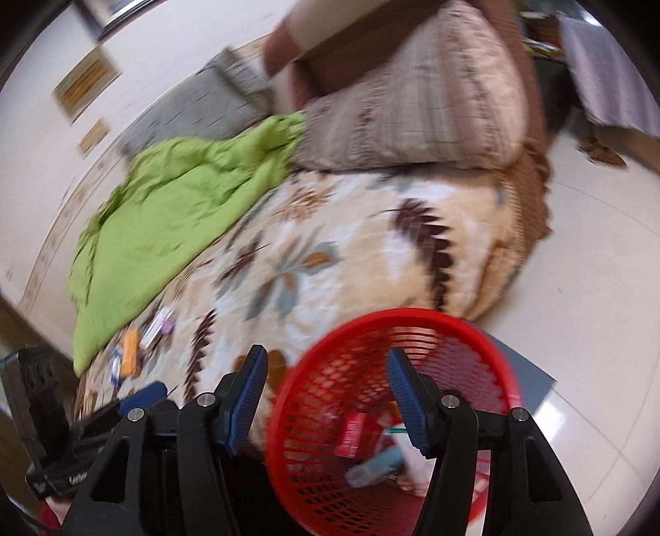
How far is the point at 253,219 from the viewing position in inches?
23.67

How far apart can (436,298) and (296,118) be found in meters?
0.653

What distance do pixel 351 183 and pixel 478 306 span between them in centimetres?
31.8

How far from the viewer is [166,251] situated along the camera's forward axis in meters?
0.684

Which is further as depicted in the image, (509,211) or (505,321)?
(505,321)

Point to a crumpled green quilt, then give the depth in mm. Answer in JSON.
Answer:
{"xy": [177, 206], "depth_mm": 708}

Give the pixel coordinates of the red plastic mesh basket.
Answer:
(487, 354)

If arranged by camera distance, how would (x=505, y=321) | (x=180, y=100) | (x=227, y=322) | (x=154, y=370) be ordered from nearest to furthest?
(x=227, y=322), (x=154, y=370), (x=505, y=321), (x=180, y=100)

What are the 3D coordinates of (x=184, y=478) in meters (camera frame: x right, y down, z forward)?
(-0.035, 0.048, 0.042)

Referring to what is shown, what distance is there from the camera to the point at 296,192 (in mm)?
532

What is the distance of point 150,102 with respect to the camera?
2.215 feet

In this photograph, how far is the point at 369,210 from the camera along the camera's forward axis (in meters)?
0.351

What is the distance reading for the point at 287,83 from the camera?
0.696 meters

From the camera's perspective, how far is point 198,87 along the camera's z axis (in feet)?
2.195

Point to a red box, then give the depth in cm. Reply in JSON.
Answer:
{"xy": [351, 434], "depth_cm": 23.1}

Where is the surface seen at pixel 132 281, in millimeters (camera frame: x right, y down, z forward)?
(-634, -10, 655)

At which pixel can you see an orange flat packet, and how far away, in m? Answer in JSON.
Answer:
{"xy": [131, 353], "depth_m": 0.421}

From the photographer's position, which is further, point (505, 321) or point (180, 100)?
point (180, 100)

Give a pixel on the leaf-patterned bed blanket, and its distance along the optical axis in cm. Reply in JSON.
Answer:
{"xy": [330, 247], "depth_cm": 34.5}

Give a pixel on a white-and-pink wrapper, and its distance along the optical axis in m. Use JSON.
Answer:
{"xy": [159, 327], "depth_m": 0.459}

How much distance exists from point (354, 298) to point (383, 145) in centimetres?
27.1

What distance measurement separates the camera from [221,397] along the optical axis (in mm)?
80

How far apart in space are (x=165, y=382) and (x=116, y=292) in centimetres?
55.1
